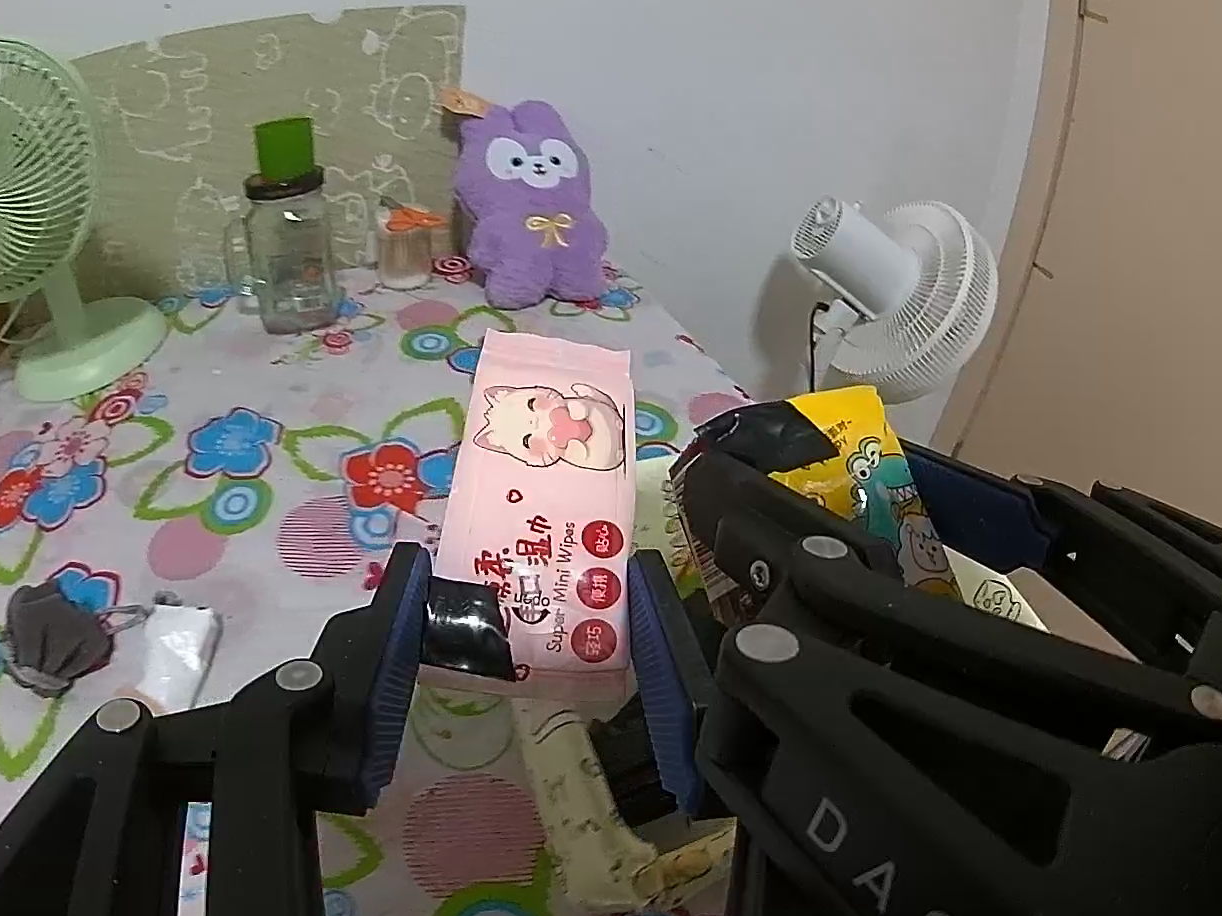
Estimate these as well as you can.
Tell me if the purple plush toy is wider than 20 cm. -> Nope.
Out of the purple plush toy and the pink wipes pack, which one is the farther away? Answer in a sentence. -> The farther one is the purple plush toy.
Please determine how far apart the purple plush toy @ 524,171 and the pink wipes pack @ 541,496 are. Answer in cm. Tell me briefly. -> Approximately 49 cm.
